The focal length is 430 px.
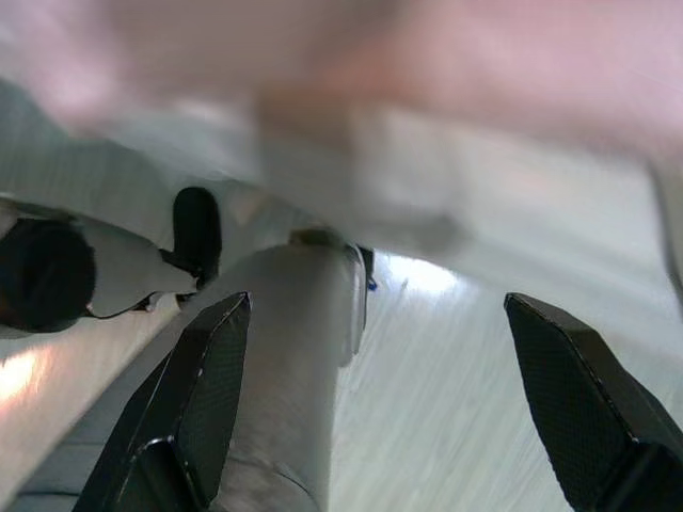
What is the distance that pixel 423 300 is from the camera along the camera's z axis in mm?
674

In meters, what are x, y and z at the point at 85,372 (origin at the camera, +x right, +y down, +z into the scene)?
(-0.421, 0.200, 0.710)

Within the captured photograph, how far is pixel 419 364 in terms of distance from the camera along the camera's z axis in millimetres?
695

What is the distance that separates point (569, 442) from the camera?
0.08 m

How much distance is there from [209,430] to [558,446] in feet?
0.23

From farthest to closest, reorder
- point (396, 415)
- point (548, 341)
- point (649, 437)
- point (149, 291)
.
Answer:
1. point (396, 415)
2. point (149, 291)
3. point (548, 341)
4. point (649, 437)

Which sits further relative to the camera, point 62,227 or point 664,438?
point 62,227

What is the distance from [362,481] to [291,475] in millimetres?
709

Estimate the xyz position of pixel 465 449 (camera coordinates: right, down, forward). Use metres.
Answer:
(0.207, 0.330, 0.716)

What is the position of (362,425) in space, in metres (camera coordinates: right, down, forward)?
(0.035, 0.289, 0.719)

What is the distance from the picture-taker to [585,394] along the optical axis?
78mm

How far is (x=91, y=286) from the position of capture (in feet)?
1.10

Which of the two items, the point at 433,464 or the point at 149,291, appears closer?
the point at 149,291

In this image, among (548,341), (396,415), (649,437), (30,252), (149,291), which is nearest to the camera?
(649,437)

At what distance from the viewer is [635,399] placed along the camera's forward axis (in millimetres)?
72

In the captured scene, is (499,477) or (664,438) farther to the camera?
(499,477)

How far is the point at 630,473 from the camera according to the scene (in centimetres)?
6.8

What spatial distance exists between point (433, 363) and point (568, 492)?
63.6cm

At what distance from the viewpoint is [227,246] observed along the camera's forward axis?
2.115 ft

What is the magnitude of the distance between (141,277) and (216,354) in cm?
39.3

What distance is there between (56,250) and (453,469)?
683 millimetres

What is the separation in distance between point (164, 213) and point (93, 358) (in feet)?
0.89

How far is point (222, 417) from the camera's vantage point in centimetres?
8.7
